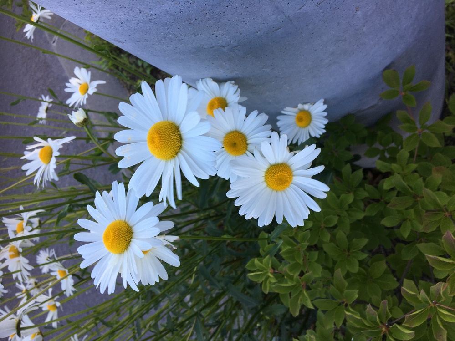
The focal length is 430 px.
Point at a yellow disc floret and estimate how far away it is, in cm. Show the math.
Location: (164, 140)
Edges: (164, 120), (165, 160)
Span in the image = sqrt((165 - 164)^2 + (160 - 120)^2) = 40 px
True span: about 2.2 cm
Distance = focal length * true span / span in the image = 430 * 2.2 / 40 = 23.7 cm
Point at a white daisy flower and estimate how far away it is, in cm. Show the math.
Location: (165, 139)
Edges: (158, 80), (174, 207)
Span in the image = sqrt((174 - 158)^2 + (207 - 80)^2) = 128 px
True span: about 6.8 cm
Distance = focal length * true span / span in the image = 430 * 6.8 / 128 = 22.8 cm
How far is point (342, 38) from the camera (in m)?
0.261
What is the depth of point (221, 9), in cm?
21.8
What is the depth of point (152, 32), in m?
0.234
